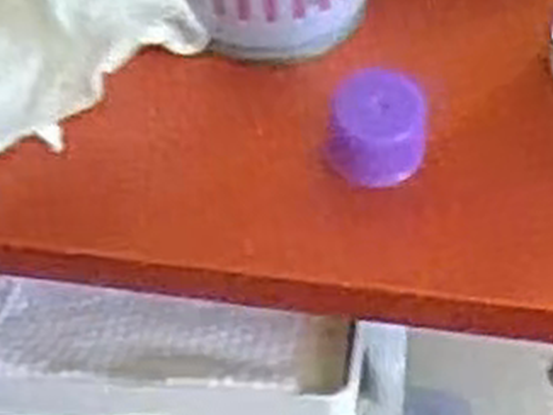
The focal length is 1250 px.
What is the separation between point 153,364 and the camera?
1.199ft

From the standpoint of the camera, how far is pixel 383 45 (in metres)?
0.294

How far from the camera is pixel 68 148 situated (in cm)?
27.2

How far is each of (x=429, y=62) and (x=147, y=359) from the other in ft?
0.437

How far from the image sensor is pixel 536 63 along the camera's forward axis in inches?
11.07

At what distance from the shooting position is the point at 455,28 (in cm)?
29.4

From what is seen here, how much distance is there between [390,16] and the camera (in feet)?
0.988

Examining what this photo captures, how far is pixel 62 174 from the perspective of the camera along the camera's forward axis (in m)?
0.270

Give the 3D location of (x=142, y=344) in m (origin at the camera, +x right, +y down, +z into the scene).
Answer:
(-0.040, 0.041, 0.373)

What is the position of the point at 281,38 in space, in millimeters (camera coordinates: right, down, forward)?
(1, -37, 277)

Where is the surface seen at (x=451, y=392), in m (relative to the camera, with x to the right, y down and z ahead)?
(0.069, 0.072, 0.487)

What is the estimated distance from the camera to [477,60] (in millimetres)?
286

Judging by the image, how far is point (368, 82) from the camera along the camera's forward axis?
255mm
